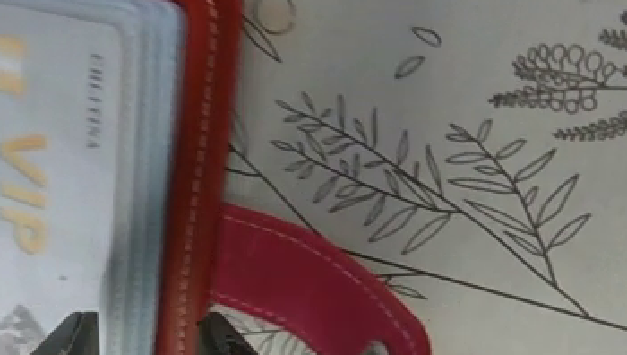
which of point (258,253) and point (529,2) does the camera see from farther away
Answer: point (258,253)
Depth estimate for point (459,325), please. Report lengths in centimetres. Roughly is fine. Number only.
Answer: 14
So how far is point (258,253) from point (520,329) (centimetres)? Roughly is fine. Number only.
Answer: 5
How far back from the lens is point (520,329) (centimetres)? Roughly is fine. Number only.
Answer: 14
In this photo, does point (158,70) lie less than 8 cm from the point the shot was taken from?
Answer: Nope
